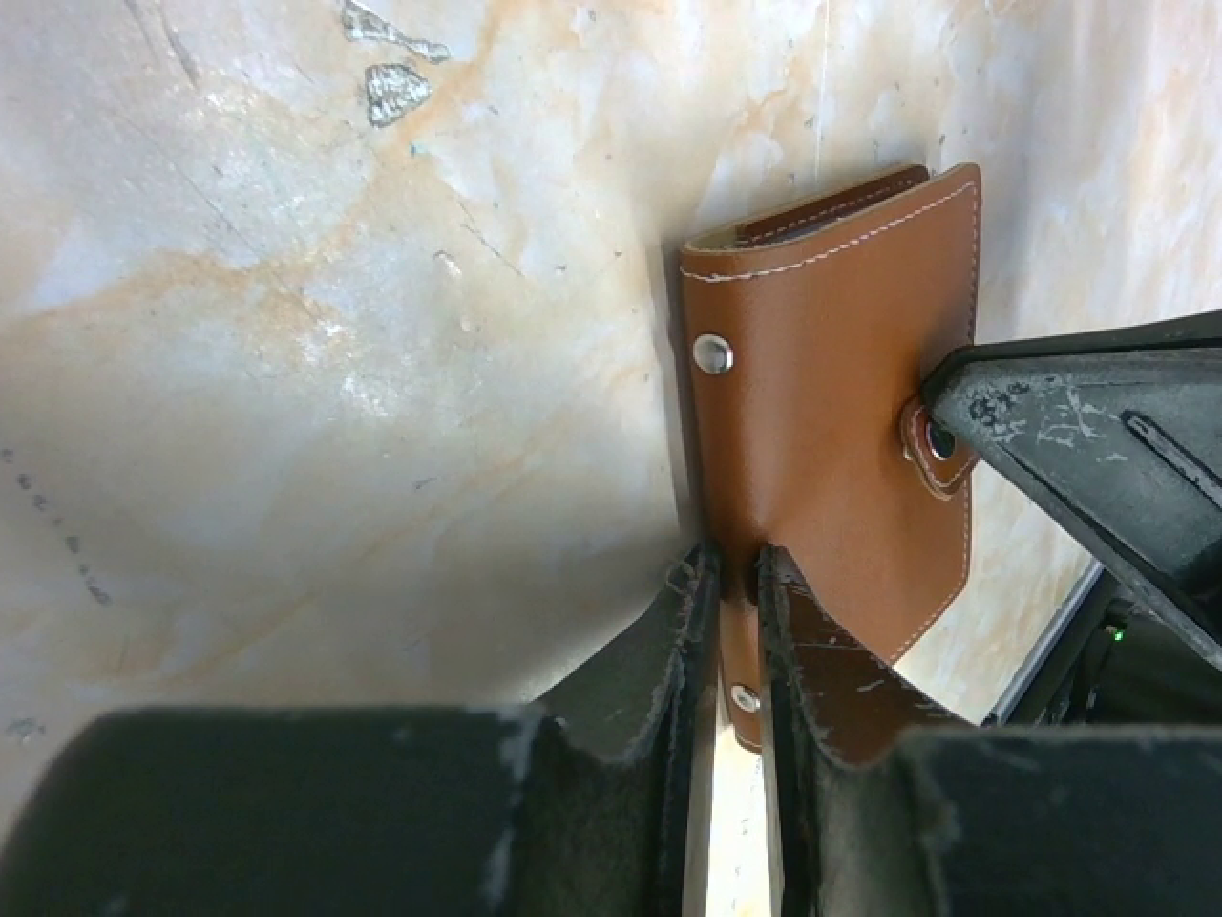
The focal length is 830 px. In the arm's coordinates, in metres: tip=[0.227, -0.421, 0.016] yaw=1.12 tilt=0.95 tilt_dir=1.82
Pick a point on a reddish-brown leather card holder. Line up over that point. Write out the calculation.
Reddish-brown leather card holder: at (831, 285)
Going straight down, the gripper lands at: (735, 565)
Error right in the image ≈ 0.015 m
Error up in the image ≈ 0.049 m
Image right, in the arm's axes = (cos(yaw), sin(yaw)) = (cos(1.12), sin(1.12)) = (0.436, 0.900)
Image up, in the arm's axes = (-sin(yaw), cos(yaw)) = (-0.900, 0.436)
Move = error right * image right + error up * image up = 0.015 * (0.436, 0.900) + 0.049 * (-0.900, 0.436) = (-0.038, 0.035) m
Target = tip + move = (0.227, -0.421) + (-0.038, 0.035) = (0.189, -0.386) m
Length of the move = sqrt((-0.038)^2 + 0.035^2) = 0.052 m
Already lined up (within 0.02 m)? 0.052 >= 0.02, so no
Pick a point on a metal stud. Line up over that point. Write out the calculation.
Metal stud: at (713, 352)
Going straight down, the gripper lands at: (735, 565)
Error right in the image ≈ -0.008 m
Error up in the image ≈ 0.041 m
Image right, in the arm's axes = (cos(yaw), sin(yaw)) = (cos(1.12), sin(1.12)) = (0.436, 0.900)
Image up, in the arm's axes = (-sin(yaw), cos(yaw)) = (-0.900, 0.436)
Move = error right * image right + error up * image up = -0.008 * (0.436, 0.900) + 0.041 * (-0.900, 0.436) = (-0.040, 0.011) m
Target = tip + move = (0.227, -0.421) + (-0.040, 0.011) = (0.187, -0.410) m
Length of the move = sqrt((-0.040)^2 + 0.011^2) = 0.041 m
Already lined up (within 0.02 m)? 0.041 >= 0.02, so no
